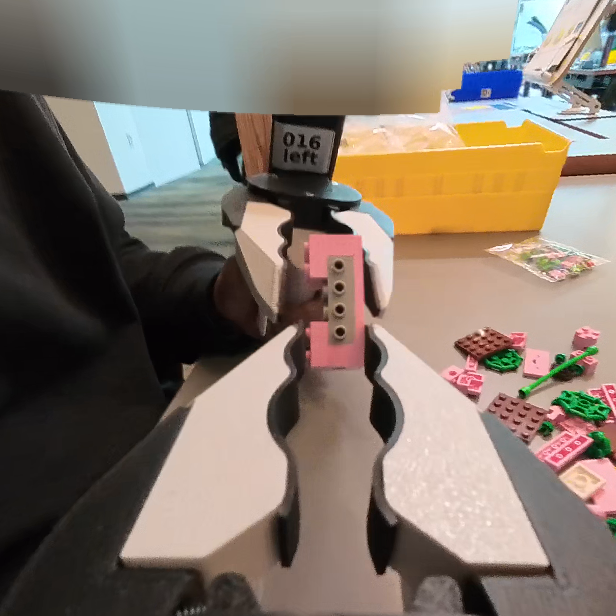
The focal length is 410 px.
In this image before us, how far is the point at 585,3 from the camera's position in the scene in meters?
1.08

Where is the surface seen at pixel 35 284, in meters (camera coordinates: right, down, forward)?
(-0.163, -0.011, 0.264)

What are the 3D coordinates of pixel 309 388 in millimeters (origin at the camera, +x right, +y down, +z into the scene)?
(2, 61, 297)

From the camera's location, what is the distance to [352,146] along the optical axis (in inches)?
25.02

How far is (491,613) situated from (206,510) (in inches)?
1.87

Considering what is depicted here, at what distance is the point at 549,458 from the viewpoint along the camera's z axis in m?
0.20

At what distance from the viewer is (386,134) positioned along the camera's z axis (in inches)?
24.93

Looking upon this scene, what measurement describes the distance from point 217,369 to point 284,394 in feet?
0.80

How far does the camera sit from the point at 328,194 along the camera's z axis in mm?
268

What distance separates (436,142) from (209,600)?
647 millimetres

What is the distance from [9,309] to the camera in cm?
23.9

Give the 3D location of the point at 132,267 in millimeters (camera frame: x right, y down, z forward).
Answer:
(-158, -33, 395)

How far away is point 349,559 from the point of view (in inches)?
7.04

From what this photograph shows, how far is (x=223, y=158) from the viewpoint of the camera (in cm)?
233.4

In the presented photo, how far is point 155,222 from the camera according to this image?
350.9 cm

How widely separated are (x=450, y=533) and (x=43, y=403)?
0.26 metres
